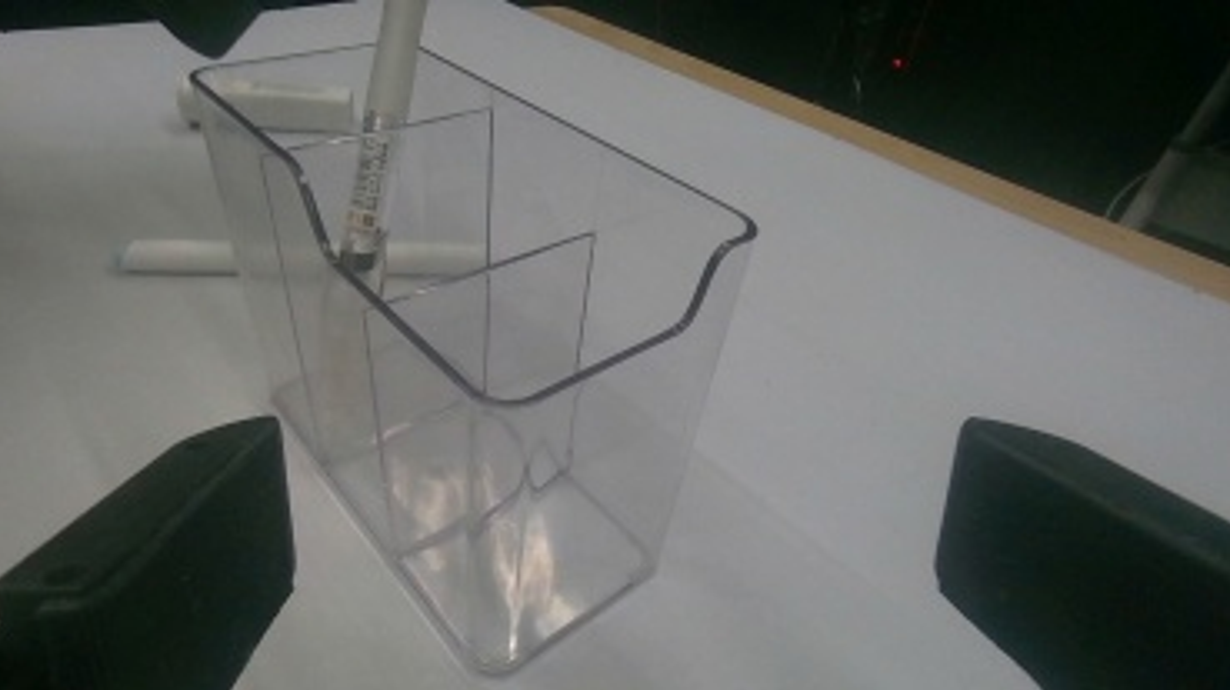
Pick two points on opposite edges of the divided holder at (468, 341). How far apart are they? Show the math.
True size: about 15.1 cm
Edge pixels: (328, 51), (666, 531)
Size in pixels = sqrt((666 - 328)^2 + (531 - 51)^2) = 587 px
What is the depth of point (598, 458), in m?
0.13
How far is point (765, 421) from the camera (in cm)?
24.6
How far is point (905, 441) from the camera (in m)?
0.24
